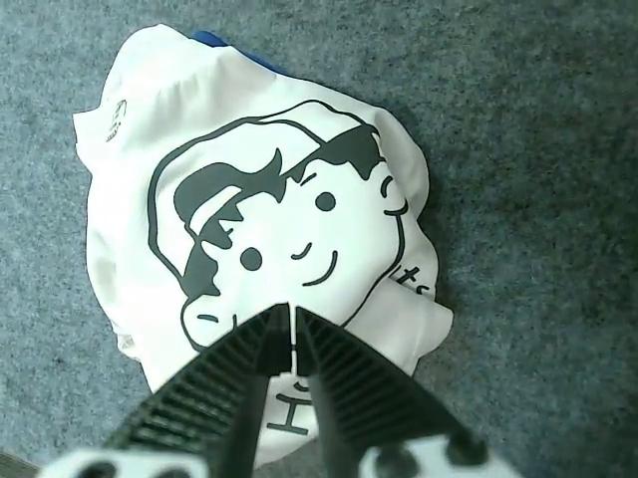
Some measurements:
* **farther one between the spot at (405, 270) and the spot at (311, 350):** spot at (405, 270)
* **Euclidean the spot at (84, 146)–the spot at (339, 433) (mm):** 258
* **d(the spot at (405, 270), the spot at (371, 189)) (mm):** 50
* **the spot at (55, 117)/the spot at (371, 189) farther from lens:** spot at (55, 117)
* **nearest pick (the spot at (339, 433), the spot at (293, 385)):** spot at (339, 433)
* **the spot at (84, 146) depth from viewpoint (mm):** 276
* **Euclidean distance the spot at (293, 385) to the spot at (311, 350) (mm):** 104
